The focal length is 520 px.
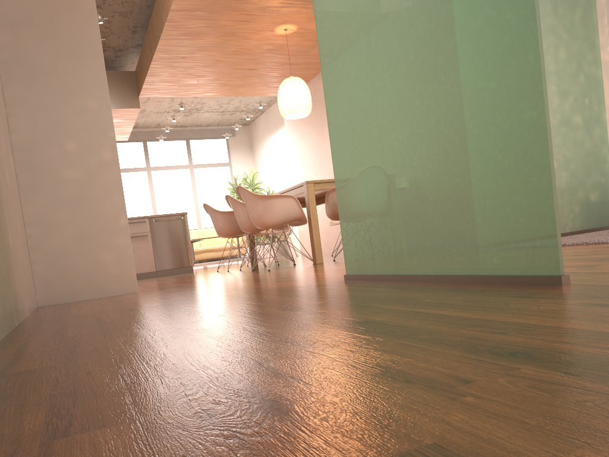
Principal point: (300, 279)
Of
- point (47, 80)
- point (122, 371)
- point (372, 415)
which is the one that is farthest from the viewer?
point (47, 80)

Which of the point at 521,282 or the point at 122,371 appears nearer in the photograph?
the point at 122,371

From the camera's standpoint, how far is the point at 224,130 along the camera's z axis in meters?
13.2

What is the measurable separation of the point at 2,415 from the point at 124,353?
46 centimetres

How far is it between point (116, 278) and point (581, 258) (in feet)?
10.5

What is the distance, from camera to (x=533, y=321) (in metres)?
1.06

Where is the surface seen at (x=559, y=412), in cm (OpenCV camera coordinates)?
(27, 14, 56)

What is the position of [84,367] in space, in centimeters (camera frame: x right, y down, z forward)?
(-48, 20, 117)

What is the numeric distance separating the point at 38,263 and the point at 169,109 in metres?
8.09

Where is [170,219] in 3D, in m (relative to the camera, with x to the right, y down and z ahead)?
(-1.90, -0.87, 7.64)

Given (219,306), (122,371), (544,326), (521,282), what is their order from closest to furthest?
1. (544,326)
2. (122,371)
3. (521,282)
4. (219,306)

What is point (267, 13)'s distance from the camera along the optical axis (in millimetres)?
5834

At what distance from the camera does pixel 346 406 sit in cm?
67

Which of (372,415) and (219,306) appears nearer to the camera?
(372,415)

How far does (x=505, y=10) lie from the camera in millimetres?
1559

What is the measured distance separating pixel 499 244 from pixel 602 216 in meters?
3.55

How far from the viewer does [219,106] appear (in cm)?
1136

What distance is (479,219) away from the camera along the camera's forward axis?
1785 mm

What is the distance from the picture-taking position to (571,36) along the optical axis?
444cm

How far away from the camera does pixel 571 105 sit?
4.45 metres

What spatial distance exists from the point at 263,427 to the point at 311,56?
24.6ft

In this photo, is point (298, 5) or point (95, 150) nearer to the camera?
point (95, 150)

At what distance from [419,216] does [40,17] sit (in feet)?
11.1
